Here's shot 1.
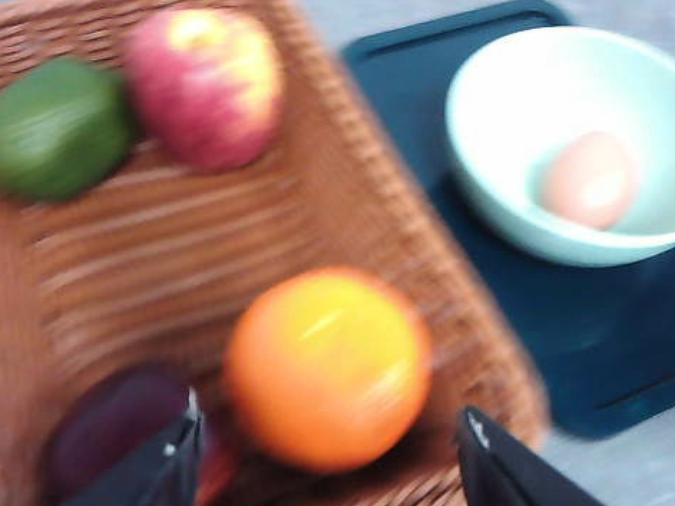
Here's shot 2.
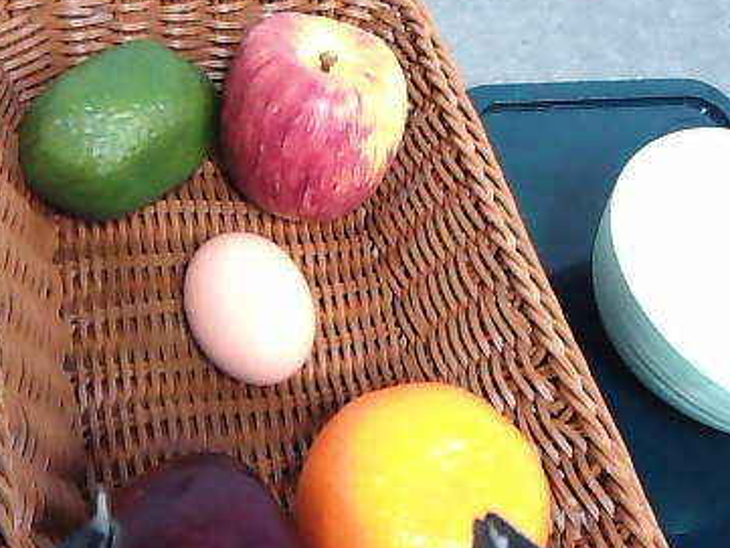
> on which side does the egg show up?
left
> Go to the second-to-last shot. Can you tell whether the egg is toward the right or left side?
right
